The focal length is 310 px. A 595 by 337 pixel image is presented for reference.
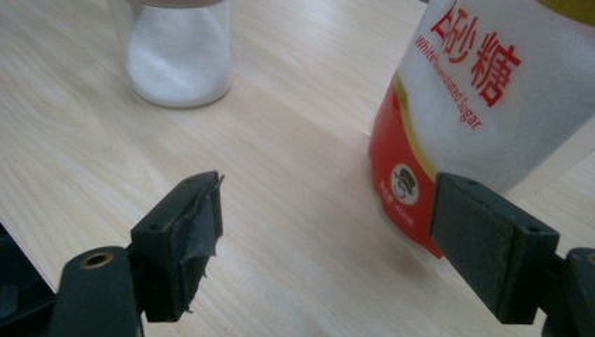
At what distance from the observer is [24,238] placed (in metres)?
0.15

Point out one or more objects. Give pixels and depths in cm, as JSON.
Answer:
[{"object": "sugar pouch", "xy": [484, 106], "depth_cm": 11.9}]

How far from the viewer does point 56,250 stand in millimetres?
148

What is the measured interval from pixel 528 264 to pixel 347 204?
0.13 m

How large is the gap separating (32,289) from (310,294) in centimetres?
12.8

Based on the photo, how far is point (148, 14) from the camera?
0.587ft

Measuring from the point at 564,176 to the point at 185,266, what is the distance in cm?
31.4

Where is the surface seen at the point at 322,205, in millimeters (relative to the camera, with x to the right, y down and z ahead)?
(16, 24, 193)

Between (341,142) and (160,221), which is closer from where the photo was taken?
(160,221)

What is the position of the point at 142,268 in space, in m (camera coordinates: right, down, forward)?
(-0.031, 0.020, 0.061)

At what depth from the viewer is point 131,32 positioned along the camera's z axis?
0.19 m

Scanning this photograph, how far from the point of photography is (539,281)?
6.8 cm

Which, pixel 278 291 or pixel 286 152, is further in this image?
pixel 286 152

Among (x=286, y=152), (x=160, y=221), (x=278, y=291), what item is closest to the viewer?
(x=160, y=221)

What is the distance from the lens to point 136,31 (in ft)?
0.62

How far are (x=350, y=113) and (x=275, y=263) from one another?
15.1 centimetres

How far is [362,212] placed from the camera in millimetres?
194

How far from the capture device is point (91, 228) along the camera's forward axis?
0.520ft
